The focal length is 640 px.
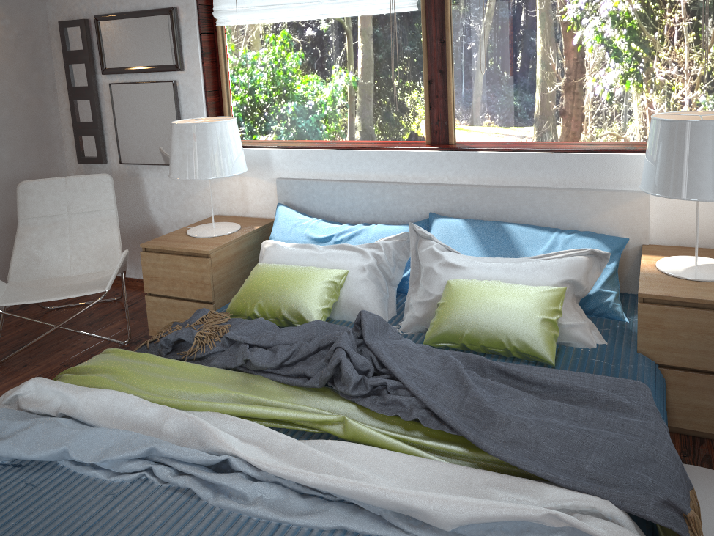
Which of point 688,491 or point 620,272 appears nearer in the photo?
point 688,491

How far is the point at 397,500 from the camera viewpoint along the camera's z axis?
60.9 inches

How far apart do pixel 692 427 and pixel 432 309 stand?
98cm

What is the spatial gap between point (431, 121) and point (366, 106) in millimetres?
372

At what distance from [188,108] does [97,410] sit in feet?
6.85

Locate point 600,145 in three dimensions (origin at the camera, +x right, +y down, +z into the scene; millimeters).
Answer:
(1113, -555, 2862)

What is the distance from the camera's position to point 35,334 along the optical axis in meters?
3.57

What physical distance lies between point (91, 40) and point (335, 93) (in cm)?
163

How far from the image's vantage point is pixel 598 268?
8.43 feet

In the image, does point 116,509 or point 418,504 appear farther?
point 116,509

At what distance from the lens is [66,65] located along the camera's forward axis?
3.86 metres

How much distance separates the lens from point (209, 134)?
309 centimetres

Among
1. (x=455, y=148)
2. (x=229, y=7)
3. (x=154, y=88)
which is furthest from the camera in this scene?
(x=154, y=88)

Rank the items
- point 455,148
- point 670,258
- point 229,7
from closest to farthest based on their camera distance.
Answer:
point 670,258 < point 455,148 < point 229,7

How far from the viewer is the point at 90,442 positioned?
6.22ft

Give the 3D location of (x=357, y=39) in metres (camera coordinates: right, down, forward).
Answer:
(0.00, -1.19, 3.20)

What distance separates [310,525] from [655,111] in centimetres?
221

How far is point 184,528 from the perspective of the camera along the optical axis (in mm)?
1649

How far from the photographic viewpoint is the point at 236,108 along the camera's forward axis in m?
3.66

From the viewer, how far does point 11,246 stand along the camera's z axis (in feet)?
12.9

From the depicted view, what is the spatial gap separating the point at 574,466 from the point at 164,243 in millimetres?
2284

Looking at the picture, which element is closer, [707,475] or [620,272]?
[707,475]

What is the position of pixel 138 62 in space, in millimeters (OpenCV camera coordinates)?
(-1295, -1204, 3649)
